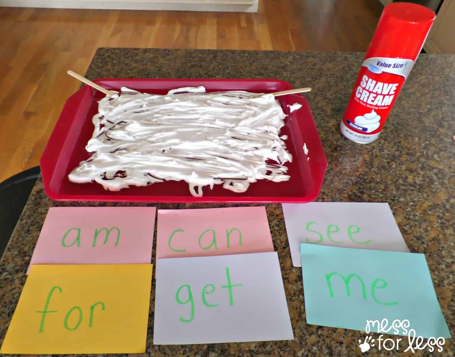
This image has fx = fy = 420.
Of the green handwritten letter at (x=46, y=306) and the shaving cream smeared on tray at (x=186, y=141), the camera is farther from the shaving cream smeared on tray.
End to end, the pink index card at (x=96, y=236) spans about 15.5 centimetres.
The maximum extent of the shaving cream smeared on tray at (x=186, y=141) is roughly 31.8 centimetres.
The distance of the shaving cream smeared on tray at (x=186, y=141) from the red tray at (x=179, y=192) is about 10.2 centimetres.
